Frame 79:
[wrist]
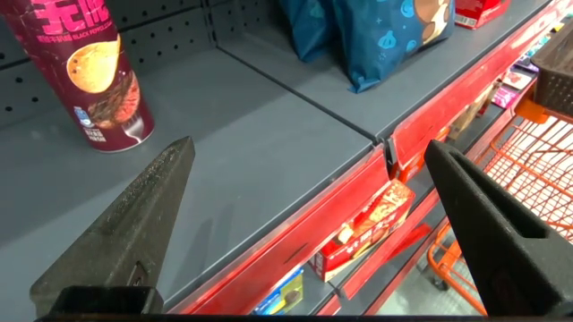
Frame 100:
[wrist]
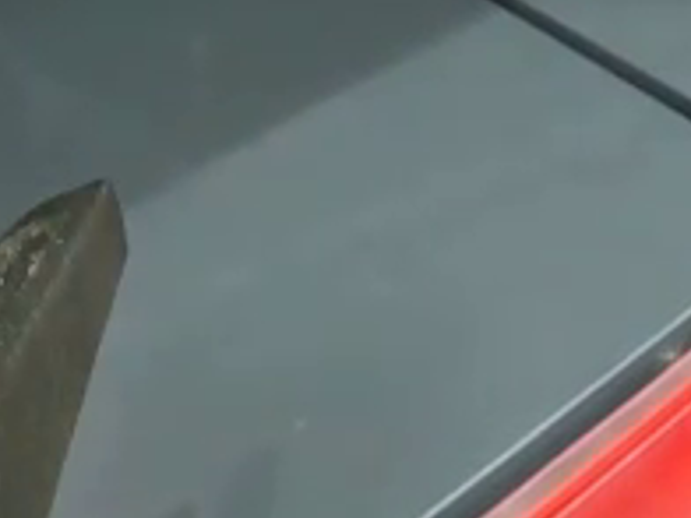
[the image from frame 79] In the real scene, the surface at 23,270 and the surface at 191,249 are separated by 10.8 cm, point to point.
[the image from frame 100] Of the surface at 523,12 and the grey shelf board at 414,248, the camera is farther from the surface at 523,12.
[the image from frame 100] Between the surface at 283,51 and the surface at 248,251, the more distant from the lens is the surface at 283,51.
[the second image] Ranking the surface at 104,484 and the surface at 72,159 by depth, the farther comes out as the surface at 72,159.
